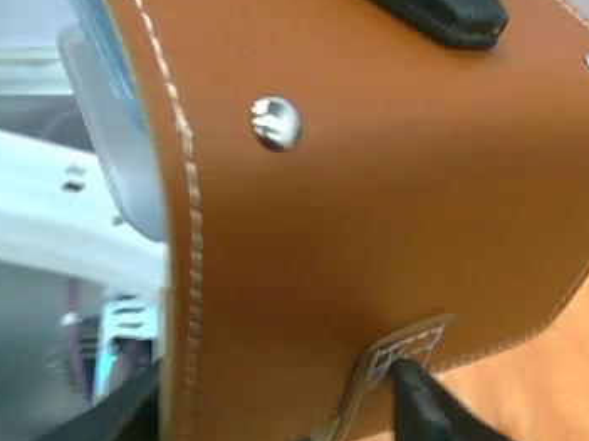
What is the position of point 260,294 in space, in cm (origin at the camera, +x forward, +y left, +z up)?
(10.0, 0.5, -1.0)

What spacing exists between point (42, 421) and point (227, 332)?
15.63 inches

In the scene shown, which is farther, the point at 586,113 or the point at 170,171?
the point at 586,113

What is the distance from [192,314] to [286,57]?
3.6cm

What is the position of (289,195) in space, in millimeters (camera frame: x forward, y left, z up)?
(92, 1, 3)

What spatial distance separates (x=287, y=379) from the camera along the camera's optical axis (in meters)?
0.117

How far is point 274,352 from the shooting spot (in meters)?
0.110

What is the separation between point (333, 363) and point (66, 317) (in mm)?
411

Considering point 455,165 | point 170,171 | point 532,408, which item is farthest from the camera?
point 532,408

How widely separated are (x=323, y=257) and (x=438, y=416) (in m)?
0.030

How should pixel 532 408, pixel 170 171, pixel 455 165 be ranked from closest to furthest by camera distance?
pixel 170 171
pixel 455 165
pixel 532 408

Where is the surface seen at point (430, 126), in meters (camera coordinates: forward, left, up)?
(0.103, -0.019, 0.013)

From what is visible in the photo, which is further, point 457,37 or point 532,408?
point 532,408

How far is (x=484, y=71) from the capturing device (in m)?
0.113

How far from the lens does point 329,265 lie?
0.103 metres

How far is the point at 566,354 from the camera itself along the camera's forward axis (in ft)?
1.637

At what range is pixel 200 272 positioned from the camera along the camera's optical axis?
0.091 metres

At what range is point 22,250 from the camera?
0.355 m

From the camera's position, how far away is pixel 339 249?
102 millimetres

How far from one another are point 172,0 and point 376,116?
0.098ft

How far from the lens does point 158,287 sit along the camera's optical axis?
1.235 feet

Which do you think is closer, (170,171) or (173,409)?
(170,171)
